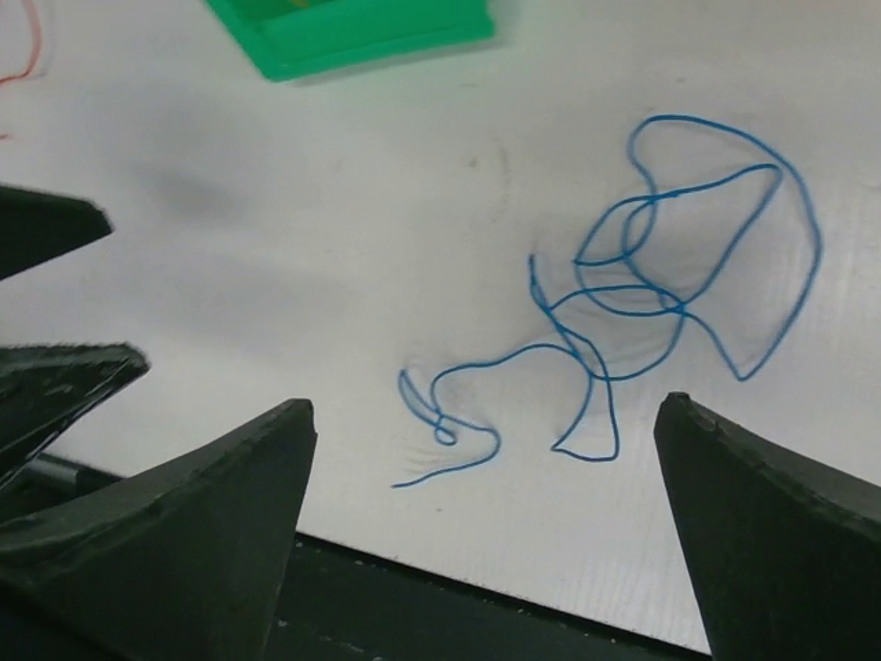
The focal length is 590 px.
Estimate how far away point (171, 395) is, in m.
0.397
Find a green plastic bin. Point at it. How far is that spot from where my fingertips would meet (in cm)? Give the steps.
Where the fingertips would meet: pixel (477, 400), depth: about 14.9 cm
Green plastic bin: pixel (304, 37), depth: about 26.9 cm
Forward = object depth - fingertip depth = 26.9 - 14.9 = 12.0 cm
Right of the fingertips: about -8.0 cm
Down from the fingertips: about -15.1 cm
Distance = sqrt(forward^2 + right^2 + down^2) = sqrt(12.0^2 + (-8.0)^2 + (-15.1)^2) = 20.9 cm
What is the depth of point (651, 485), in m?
0.291
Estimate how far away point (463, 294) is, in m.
0.309
